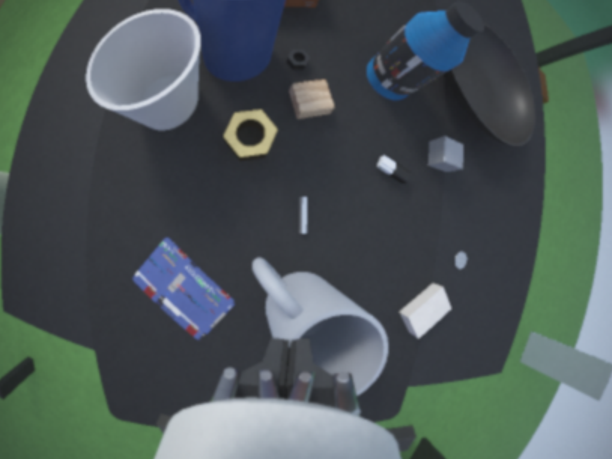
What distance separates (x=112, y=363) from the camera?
204mm

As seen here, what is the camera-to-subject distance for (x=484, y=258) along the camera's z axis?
0.305 meters

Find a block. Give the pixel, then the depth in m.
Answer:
(426, 310), 0.261 m

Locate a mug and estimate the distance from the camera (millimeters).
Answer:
(331,334), 228 millimeters

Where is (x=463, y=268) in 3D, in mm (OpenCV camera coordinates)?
(197, 47, 295)

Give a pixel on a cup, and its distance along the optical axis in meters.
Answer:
[148,68], 0.180 meters

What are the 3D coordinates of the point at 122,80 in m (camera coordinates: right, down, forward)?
(-0.149, -0.123, 0.162)

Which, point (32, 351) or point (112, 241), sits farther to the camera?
point (32, 351)

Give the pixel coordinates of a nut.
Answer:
(254, 122)

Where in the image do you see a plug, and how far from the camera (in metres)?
(394, 170), 0.249 metres

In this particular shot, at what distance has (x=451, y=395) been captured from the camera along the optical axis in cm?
151.9

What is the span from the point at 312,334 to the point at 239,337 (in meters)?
0.069

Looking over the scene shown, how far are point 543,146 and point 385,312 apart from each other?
16.86 inches

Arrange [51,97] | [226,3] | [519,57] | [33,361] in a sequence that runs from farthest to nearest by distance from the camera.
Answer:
1. [33,361]
2. [519,57]
3. [51,97]
4. [226,3]

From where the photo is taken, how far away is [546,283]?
5.756 feet

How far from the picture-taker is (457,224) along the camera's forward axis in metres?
0.289

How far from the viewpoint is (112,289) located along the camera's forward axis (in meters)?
0.204

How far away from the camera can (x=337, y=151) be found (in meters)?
0.249

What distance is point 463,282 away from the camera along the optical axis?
11.69 inches

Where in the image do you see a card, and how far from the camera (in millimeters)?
(182, 289), 221 millimeters

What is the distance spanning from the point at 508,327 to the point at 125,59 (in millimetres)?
585

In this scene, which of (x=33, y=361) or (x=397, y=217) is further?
(x=33, y=361)

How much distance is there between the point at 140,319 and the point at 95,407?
158.4 cm
